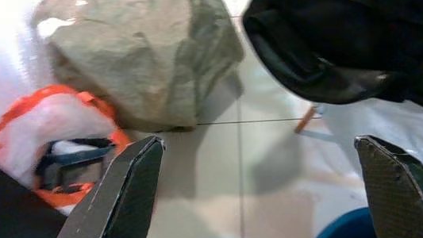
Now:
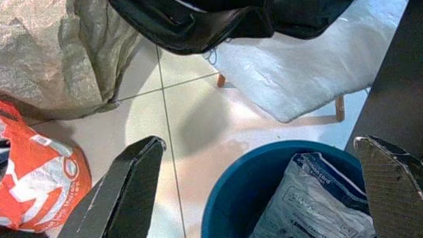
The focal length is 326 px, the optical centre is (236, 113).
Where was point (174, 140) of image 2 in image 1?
[246, 176]
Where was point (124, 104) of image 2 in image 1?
[199, 129]
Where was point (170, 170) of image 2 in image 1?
[237, 205]
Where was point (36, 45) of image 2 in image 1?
[152, 60]
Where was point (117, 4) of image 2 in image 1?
[255, 40]
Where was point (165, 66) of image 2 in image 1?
[245, 101]
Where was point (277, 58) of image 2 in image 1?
[388, 121]
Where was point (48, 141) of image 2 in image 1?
hidden
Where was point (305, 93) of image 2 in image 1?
hidden
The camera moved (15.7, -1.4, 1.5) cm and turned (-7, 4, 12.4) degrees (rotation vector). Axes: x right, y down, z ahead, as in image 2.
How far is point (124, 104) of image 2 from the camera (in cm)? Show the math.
In image 1: (199, 129)
Lens distortion: small
Without the rotation = (199, 129) rotated by (7, -4, -12.4) degrees = (176, 100)
Parallax in x = 176 - 124 = 52 px
Pixels from centre = 176 - 236 = -60 px
Depth = (focal length · move right - pixels from centre · move ahead) / parallax = (326 · 15.7 - (-60) · 1.5) / 52 = (5118.2 - (-90)) / 52 = 5208.2 / 52 = 100.2 cm
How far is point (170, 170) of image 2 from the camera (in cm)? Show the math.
In image 1: (237, 205)
Lens distortion: small
Without the rotation = (237, 205) rotated by (7, -4, -12.4) degrees = (230, 164)
Parallax in x = 230 - 170 = 60 px
Pixels from centre = 230 - 236 = -6 px
Depth = (focal length · move right - pixels from centre · move ahead) / parallax = (326 · 15.7 - (-6) · 1.5) / 60 = (5118.2 - (-9)) / 60 = 5127.2 / 60 = 85.5 cm
